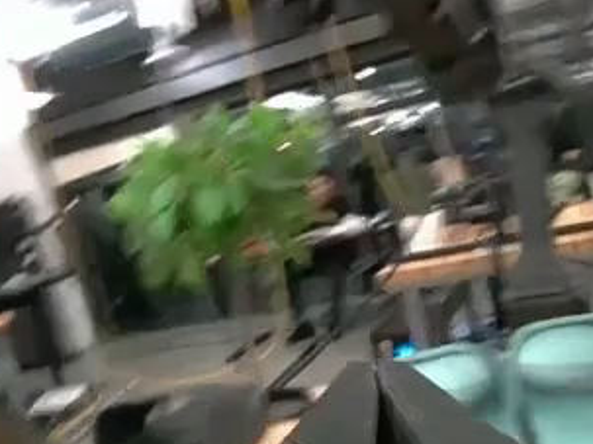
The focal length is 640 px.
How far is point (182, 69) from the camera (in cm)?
507.3
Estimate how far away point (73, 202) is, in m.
5.21
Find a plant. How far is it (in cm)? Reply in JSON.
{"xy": [208, 204], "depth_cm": 56.4}
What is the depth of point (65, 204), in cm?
520.6
